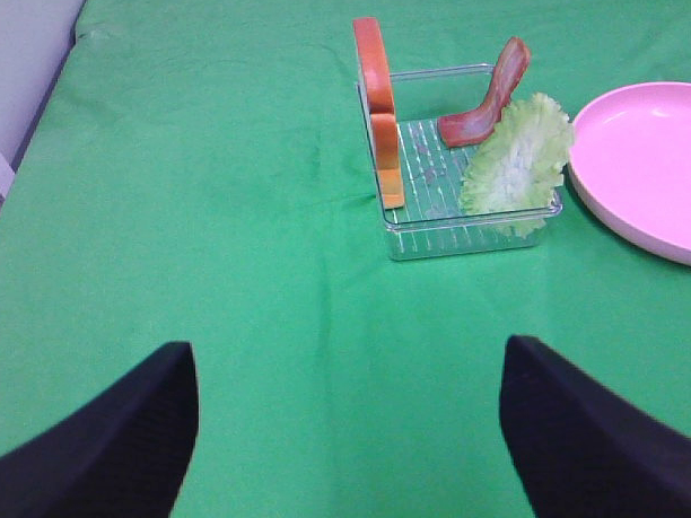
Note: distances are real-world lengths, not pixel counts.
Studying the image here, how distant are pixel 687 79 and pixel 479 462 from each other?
18.48 inches

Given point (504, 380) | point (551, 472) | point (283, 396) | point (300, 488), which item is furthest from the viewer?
point (283, 396)

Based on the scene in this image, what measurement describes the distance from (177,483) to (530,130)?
0.413 metres

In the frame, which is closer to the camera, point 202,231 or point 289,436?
point 289,436

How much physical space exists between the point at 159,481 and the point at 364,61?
0.353 metres

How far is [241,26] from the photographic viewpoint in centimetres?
67.6

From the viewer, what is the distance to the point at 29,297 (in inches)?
17.35

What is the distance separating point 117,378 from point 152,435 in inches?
12.90

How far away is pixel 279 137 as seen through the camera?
0.545 m

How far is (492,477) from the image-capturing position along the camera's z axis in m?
0.346

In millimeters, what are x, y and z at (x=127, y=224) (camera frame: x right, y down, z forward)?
(-189, -30, 483)

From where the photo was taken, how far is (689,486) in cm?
6.7

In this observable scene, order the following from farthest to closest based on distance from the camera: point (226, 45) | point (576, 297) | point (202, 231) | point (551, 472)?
point (226, 45) > point (202, 231) > point (576, 297) > point (551, 472)

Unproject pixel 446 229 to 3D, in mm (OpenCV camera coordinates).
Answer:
(79, -23, 436)

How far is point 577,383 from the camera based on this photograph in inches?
3.80

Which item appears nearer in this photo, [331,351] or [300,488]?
[300,488]

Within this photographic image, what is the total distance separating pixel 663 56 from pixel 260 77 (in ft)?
1.442

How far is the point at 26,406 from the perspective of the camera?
38.5 centimetres

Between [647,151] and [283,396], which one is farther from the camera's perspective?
[647,151]

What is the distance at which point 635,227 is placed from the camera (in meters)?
0.422

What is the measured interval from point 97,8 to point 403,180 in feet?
1.646

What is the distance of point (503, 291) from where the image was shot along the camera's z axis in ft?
1.395

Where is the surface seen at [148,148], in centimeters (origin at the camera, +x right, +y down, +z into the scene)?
(-19.3, -10.8, 54.3)
